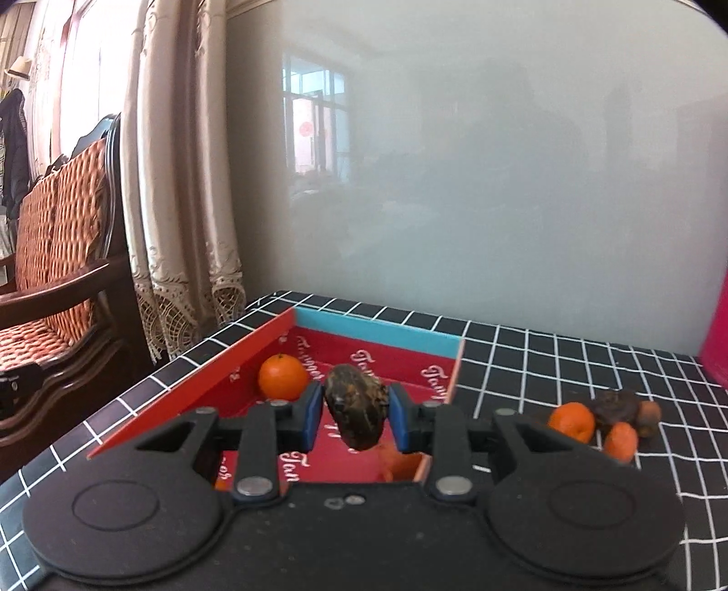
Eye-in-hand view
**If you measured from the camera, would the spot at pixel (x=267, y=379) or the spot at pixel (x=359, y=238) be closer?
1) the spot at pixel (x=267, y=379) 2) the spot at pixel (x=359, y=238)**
1)

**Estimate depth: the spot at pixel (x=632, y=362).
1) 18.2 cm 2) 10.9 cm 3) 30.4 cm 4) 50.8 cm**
3)

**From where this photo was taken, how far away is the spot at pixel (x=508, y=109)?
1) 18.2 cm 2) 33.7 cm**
2)

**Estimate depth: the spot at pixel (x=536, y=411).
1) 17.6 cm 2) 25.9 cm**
2)

